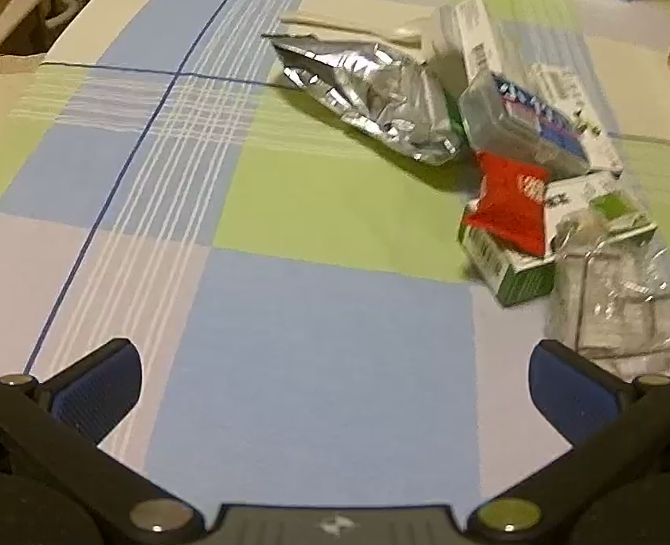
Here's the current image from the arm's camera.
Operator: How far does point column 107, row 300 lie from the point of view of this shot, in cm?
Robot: 30.0 cm.
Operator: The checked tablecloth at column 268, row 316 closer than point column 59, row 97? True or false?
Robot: True.
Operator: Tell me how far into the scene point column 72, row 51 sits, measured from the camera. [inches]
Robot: 17.7 in.
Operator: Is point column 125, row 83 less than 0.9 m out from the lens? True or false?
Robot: True.
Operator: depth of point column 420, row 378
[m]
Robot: 0.288 m.
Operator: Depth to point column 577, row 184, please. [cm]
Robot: 34.6 cm.
